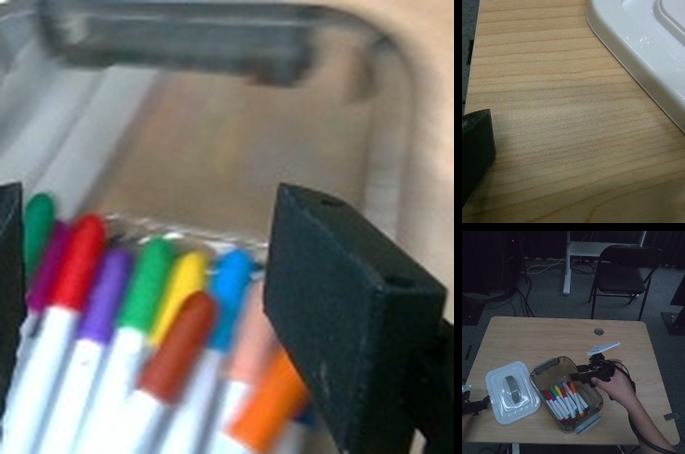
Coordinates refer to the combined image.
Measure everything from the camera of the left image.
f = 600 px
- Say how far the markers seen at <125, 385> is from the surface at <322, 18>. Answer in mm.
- 160 millimeters.
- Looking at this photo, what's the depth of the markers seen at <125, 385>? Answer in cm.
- 25.2 centimeters.
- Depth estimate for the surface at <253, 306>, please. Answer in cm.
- 26.2 centimeters.
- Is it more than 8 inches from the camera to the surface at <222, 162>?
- Yes.
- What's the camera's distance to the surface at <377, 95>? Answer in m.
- 0.177 meters.
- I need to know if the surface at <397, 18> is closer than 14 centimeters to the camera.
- No.
